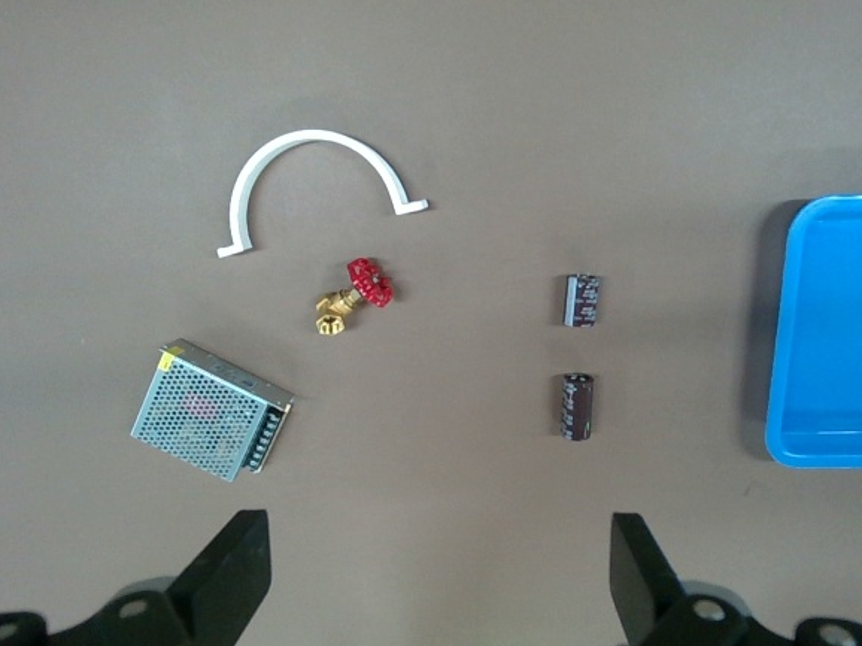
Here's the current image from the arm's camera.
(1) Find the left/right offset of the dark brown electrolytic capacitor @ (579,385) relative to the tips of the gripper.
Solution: right: 4.3 in
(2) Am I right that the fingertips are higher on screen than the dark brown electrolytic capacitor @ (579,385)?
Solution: no
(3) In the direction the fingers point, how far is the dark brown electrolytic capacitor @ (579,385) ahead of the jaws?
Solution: 15.4 in
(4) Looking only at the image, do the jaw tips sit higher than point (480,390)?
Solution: no
